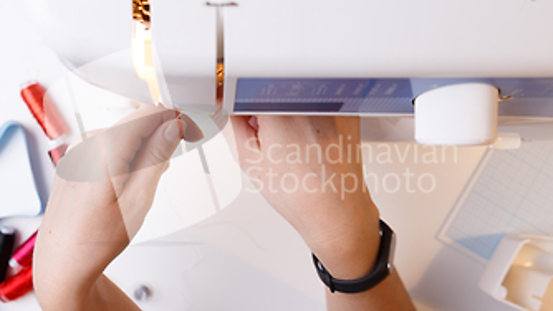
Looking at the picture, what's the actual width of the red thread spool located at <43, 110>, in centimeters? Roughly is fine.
2 cm

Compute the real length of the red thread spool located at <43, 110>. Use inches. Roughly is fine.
2 in

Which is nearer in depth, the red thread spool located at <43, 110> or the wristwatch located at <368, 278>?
The wristwatch

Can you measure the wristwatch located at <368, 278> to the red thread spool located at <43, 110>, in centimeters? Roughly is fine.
30 cm

